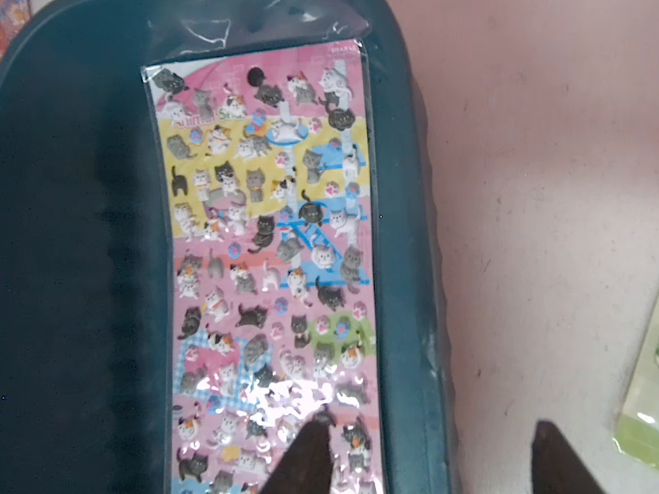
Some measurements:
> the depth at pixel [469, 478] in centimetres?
19.3 cm.
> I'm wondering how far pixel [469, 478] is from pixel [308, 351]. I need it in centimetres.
7.9 cm.
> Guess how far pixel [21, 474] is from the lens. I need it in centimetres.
22.1 cm.
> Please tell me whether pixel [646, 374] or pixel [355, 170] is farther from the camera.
Pixel [355, 170].
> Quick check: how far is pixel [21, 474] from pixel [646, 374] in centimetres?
23.3 cm.
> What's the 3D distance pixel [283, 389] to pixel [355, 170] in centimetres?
9.2 cm.
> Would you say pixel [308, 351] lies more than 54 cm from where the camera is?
No.
